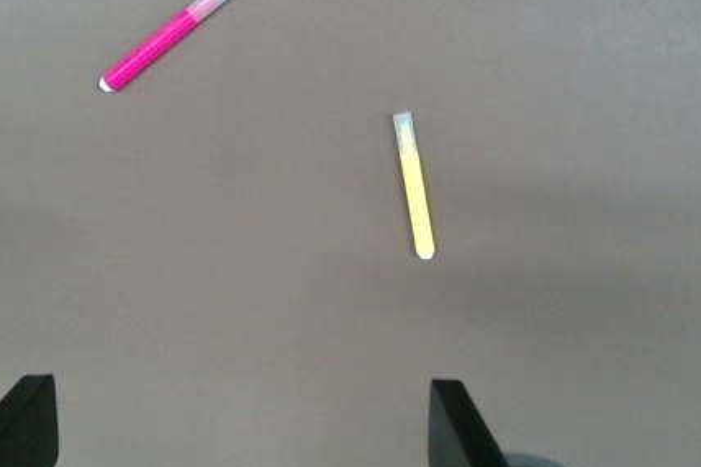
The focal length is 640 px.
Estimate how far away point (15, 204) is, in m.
0.569
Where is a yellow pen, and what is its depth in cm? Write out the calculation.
Pixel: (403, 120)
Opposite edges: (402, 114), (427, 259)
Span in pixels = √((427 - 402)² + (259 - 114)²) = 147 px
Real span ≈ 13.2 cm
Depth = focal length × real span / span in pixels = 640 × 13.2 / 147 = 57.5 cm
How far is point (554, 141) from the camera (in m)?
0.549
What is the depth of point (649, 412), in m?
0.602
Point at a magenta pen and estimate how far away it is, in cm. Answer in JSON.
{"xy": [174, 30], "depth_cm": 52.4}
